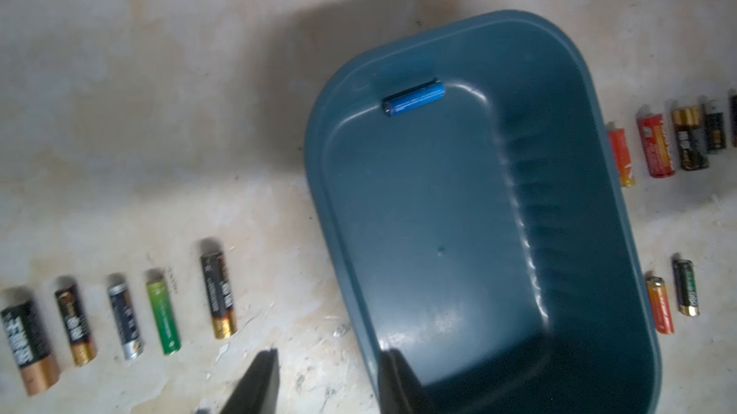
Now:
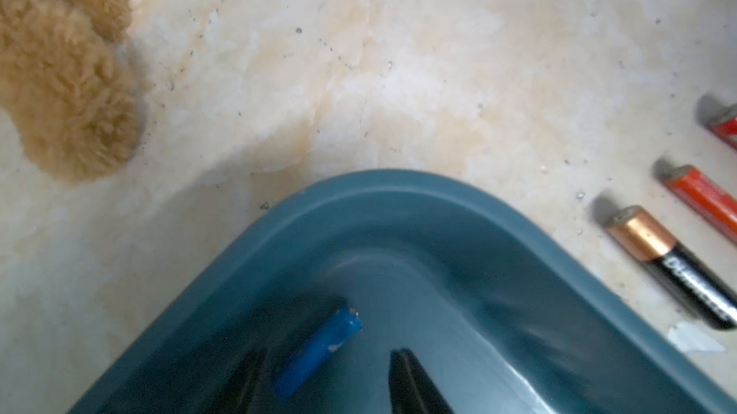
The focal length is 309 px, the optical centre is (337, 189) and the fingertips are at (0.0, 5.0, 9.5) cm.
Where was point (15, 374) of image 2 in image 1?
[227, 31]
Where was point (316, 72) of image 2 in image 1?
out of view
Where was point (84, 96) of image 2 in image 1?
out of view
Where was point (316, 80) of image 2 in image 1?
out of view
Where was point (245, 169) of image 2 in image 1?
out of view
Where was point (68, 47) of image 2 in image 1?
out of view
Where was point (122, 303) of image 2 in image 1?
[312, 27]
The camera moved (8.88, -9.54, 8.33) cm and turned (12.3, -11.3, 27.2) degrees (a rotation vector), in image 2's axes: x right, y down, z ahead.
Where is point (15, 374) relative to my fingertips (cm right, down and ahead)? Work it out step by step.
In image 1: (227, 31)
Lens distortion: small
Without the rotation = (227, 31) rotated by (-12.3, 11.3, -27.2) degrees = (257, 157)
Parallax in x = 257 - 15 = 242 px
Pixels from centre = 257 - 337 = -80 px
Depth = (focal length × move right - pixels from centre × move ahead) / parallax = (309 × 8.88 - (-80) × 8.33) / 242 = (2743.92 - (-666.4)) / 242 = 3410.32 / 242 = 14.1 cm
Right of the camera ≈ -14.7 cm
Down from the camera ≈ 8.0 cm
From the fingertips = (right, down, depth) - fingertips = (-14.7, 8.0, 14.1) - (0.0, 5.0, 9.5) = (-14.7, 3.0, 4.6) cm
Between the fingers? no
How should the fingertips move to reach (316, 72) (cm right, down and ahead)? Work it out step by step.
In image 1: out of view, so can't triangulate
Estimated depth ≈ 15.8 cm
Right of the camera ≈ -1.1 cm
Down from the camera ≈ -5.6 cm
From the fingertips = (right, down, depth) - fingertips = (-1.1, -5.6, 15.8) - (0.0, 5.0, 9.5) = (-1.1, -10.6, 6.3) cm
Between the fingers? no
